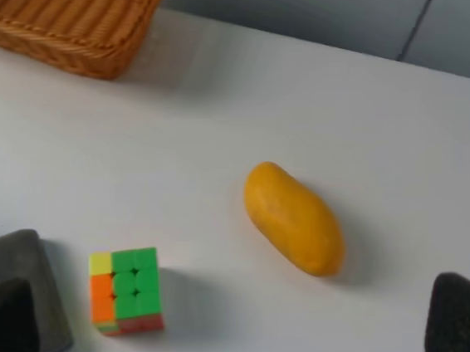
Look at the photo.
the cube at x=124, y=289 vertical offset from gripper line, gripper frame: down by 17.2 cm
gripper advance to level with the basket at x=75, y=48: 38.4 cm
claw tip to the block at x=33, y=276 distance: 35.4 cm
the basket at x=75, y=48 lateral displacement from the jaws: left by 12.4 cm
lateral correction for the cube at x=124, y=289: left by 6.8 cm
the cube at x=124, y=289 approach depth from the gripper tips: 23.0 cm
